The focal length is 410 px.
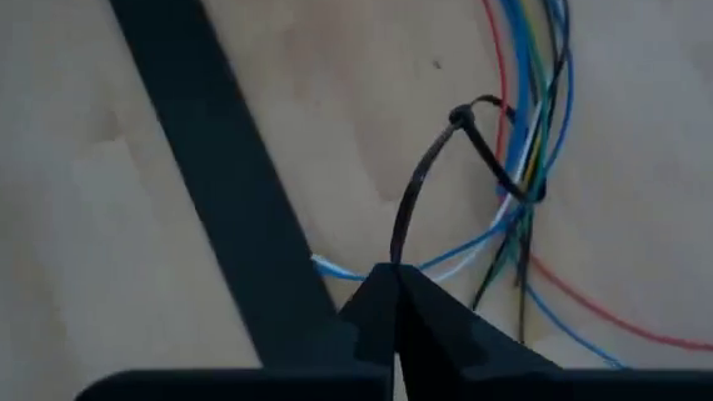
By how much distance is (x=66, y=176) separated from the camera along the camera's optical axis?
263 millimetres

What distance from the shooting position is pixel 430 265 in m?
0.228

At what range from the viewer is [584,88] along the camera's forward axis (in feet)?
0.719

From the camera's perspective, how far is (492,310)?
22.3 centimetres

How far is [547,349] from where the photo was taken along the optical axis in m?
0.218

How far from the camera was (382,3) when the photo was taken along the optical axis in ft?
0.776

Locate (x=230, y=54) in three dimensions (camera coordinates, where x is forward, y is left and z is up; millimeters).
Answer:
(249, 77, 90)

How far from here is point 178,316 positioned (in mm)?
249

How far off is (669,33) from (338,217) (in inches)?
8.00

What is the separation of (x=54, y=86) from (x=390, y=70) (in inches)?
8.75

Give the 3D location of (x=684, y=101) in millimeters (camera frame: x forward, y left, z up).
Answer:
(212, -172, 52)

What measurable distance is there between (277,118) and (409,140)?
0.080 metres

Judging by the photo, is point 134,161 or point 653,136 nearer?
point 653,136

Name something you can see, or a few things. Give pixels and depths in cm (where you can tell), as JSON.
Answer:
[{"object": "wires", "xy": [518, 181]}, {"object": "thin black ziptie", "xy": [462, 116], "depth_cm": 22.7}]

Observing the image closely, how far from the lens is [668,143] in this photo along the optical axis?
0.696 ft

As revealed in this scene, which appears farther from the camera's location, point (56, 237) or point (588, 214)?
point (56, 237)

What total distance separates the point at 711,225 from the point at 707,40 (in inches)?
3.79
